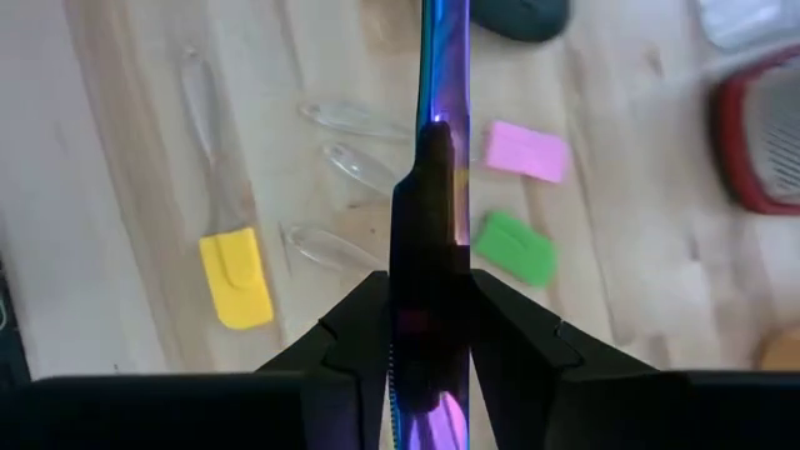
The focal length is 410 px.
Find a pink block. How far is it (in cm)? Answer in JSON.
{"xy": [526, 151], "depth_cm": 28.1}
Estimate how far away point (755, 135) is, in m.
0.284
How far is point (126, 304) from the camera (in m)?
0.237
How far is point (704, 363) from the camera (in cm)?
31.0
